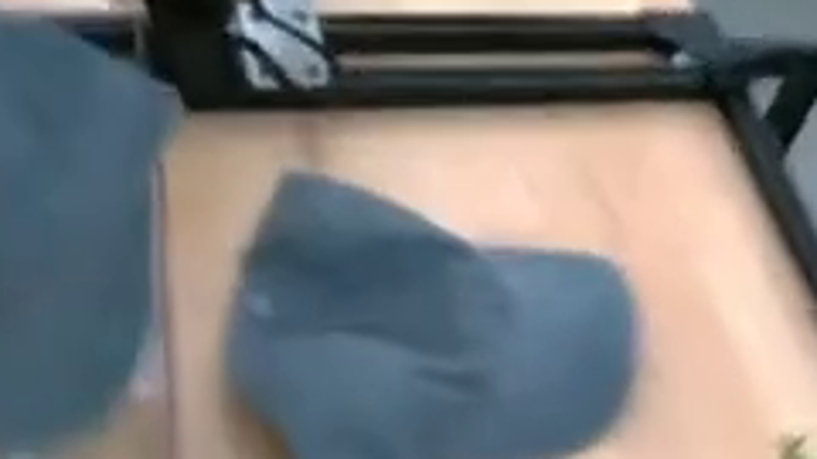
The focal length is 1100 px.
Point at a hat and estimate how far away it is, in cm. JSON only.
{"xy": [427, 351], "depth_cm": 55.9}
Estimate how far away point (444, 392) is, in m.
0.55
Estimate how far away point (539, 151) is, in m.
0.74
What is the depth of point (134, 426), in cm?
55.8
